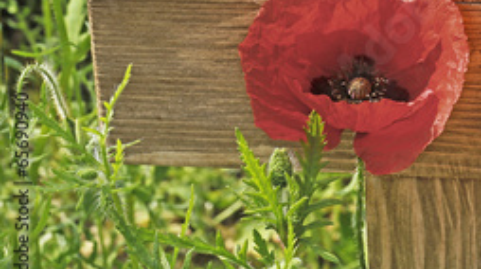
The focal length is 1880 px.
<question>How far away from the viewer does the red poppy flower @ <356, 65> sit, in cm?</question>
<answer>Approximately 62.2 cm.</answer>
